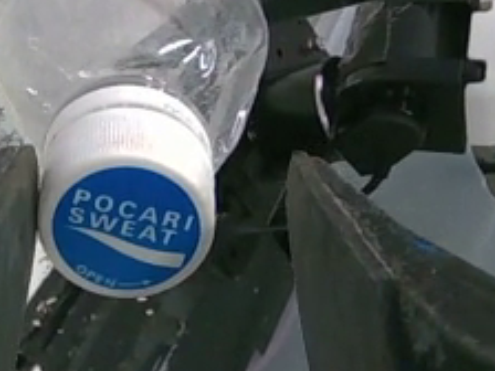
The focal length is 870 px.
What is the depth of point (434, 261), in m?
0.096
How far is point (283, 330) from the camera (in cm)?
52.6
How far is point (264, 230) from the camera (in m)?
0.520
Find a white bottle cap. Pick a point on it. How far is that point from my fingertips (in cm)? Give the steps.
Where the fingertips would meet: at (162, 172), depth ≈ 14.9 cm
White bottle cap: at (127, 157), depth ≈ 13.5 cm
Forward = object depth - fingertip depth = 13.5 - 14.9 = -1.4 cm
Right of the fingertips ≈ -0.5 cm
Down from the fingertips ≈ -0.4 cm
Total distance = √(forward² + right² + down²) = √((-1.4)² + (-0.5)² + (-0.4)²) = 1.5 cm
